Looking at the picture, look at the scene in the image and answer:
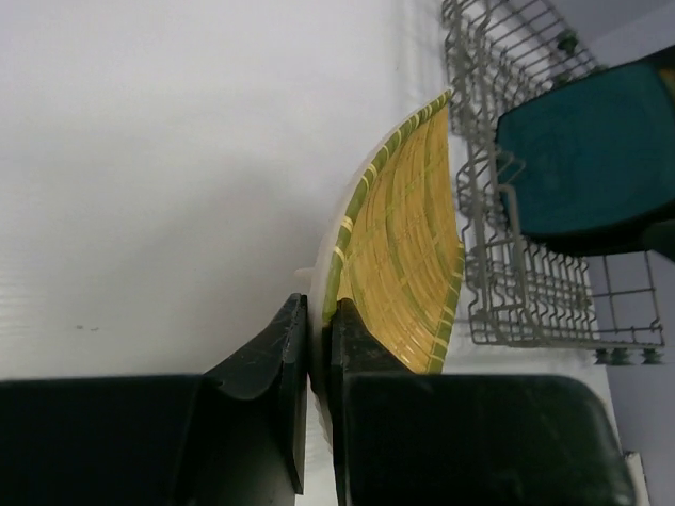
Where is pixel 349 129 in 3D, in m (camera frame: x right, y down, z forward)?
(0.011, -0.111, 0.376)

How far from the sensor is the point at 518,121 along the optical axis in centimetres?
52.5

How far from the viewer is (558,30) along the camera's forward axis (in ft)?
2.307

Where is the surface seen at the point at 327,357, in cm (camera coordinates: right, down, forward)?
(-0.3, 2.8, 11.1)

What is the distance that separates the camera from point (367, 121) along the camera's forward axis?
1.296 feet

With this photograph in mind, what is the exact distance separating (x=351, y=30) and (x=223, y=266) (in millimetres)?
280

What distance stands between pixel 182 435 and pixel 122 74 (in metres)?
0.273

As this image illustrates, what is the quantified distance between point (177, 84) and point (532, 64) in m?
0.616

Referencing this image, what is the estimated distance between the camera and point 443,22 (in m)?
0.534

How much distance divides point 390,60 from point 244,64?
7.51 inches

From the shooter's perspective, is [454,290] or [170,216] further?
[454,290]

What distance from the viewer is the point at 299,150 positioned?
1.086ft

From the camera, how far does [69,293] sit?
0.211 meters

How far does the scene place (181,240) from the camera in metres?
0.254

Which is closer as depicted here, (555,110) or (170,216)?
(170,216)

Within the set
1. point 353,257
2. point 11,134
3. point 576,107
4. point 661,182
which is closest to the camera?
point 353,257

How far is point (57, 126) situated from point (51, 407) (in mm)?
242

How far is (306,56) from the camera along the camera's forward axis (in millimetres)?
358

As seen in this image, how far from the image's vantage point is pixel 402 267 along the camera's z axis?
0.239m

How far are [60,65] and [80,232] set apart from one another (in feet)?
0.310

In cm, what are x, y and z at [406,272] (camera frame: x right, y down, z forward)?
(4.0, 1.1, 24.3)

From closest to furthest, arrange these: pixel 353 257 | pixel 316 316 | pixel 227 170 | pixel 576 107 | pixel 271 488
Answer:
pixel 271 488 < pixel 316 316 < pixel 353 257 < pixel 227 170 < pixel 576 107
